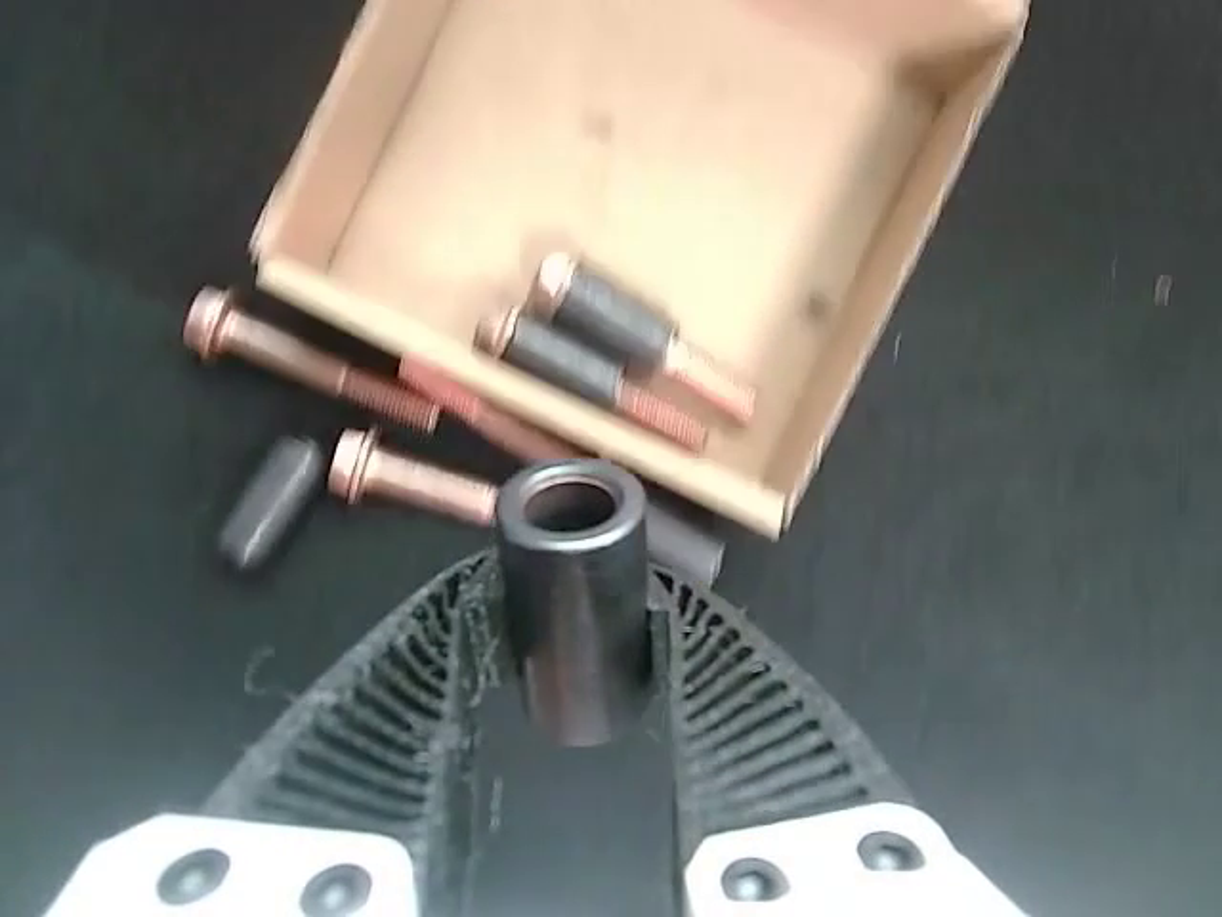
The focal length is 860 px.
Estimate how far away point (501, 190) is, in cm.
27.2
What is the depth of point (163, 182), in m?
0.27
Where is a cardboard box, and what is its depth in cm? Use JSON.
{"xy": [869, 287], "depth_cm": 26.8}
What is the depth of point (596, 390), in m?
0.26
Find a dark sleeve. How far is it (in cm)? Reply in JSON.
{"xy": [575, 633], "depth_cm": 11.2}
